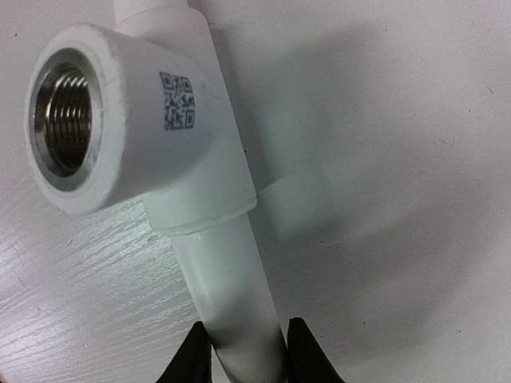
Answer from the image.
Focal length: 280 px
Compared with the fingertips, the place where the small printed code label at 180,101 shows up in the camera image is higher.
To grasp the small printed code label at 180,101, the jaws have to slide left.
